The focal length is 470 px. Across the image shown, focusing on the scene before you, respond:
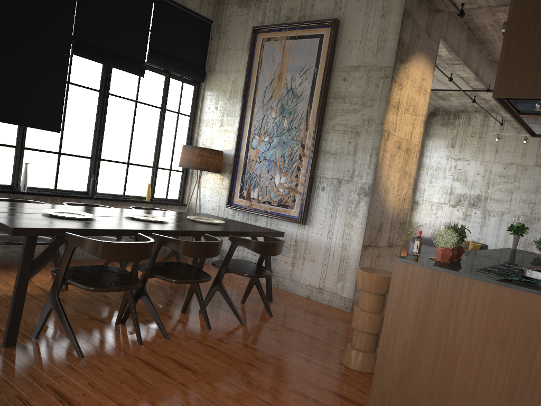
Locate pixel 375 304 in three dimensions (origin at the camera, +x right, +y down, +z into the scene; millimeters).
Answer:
(1023, 835, 4546)

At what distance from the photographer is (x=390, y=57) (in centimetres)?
651

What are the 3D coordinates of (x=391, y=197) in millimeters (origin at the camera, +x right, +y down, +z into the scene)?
(1848, -308, 7169)

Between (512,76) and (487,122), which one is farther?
(487,122)

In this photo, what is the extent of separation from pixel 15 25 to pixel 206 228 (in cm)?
368

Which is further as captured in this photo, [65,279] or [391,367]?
[65,279]

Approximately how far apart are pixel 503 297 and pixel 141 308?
3.84 m

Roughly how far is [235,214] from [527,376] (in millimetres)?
5704

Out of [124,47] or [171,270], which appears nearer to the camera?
[171,270]

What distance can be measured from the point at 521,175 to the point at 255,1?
11553 mm

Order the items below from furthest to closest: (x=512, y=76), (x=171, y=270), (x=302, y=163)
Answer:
(x=302, y=163) > (x=171, y=270) > (x=512, y=76)

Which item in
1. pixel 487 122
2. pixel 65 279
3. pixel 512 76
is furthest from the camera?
pixel 487 122

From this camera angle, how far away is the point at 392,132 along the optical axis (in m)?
6.81

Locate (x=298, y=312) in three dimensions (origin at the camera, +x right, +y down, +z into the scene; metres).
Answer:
(0.37, 1.27, 6.30)

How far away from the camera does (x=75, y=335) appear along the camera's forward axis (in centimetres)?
433

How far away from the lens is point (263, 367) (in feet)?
14.1

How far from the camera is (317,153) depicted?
718 centimetres

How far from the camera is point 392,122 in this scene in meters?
6.75

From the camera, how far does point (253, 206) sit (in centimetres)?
785

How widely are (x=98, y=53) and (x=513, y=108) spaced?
5.82 m

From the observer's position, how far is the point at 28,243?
12.9 feet

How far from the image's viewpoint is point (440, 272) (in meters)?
3.41

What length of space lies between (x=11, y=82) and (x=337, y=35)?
460cm
